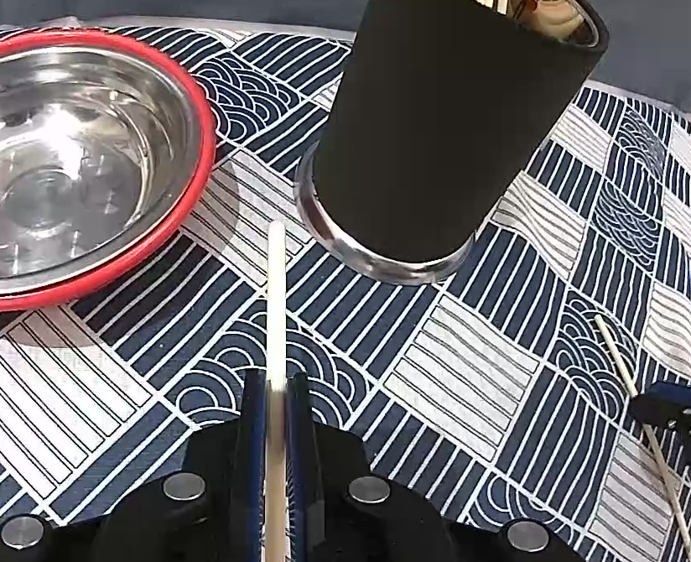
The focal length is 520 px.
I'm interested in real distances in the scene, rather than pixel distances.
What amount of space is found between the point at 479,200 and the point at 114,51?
0.211 m

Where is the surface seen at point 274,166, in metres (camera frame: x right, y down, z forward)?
(-0.043, -0.070, 0.310)

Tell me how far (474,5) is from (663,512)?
31.7 cm

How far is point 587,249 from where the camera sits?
1.185 feet

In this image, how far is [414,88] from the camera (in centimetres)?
20.2

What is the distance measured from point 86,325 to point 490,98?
208 mm

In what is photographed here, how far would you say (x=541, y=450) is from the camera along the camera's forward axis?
0.266m

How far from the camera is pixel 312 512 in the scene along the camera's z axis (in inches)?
2.94

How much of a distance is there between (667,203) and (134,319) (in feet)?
1.581

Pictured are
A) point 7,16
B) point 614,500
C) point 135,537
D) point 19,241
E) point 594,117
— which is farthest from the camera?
point 594,117

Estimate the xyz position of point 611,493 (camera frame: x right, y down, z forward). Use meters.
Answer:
(0.165, 0.128, 0.265)

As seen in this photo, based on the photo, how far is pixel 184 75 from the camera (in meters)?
0.243

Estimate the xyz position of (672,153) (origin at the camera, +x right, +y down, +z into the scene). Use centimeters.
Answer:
(38.2, -13.8, 49.6)

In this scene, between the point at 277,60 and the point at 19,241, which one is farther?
the point at 277,60

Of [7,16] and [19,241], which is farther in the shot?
[7,16]

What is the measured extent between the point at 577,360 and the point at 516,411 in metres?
0.064

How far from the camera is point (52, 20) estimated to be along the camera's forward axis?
0.318m

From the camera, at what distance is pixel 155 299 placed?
0.798ft

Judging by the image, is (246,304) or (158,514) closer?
(158,514)

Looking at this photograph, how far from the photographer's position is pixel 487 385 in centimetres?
27.6

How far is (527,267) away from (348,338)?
0.141 m

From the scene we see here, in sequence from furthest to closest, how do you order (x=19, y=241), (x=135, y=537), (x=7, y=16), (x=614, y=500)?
1. (x=7, y=16)
2. (x=614, y=500)
3. (x=19, y=241)
4. (x=135, y=537)

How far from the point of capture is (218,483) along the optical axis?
0.081m
